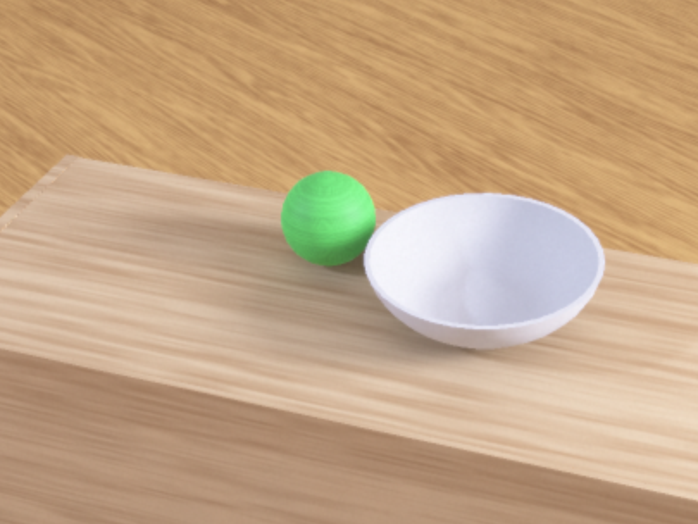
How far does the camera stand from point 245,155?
2873 millimetres

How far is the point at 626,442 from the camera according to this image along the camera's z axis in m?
0.670

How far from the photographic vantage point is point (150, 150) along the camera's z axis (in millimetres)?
2906

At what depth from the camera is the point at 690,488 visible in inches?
25.27

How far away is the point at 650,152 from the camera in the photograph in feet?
9.242

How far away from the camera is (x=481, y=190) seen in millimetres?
2724

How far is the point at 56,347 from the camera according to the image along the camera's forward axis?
2.475ft

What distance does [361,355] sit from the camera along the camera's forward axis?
73.6cm

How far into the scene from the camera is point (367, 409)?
0.700 metres
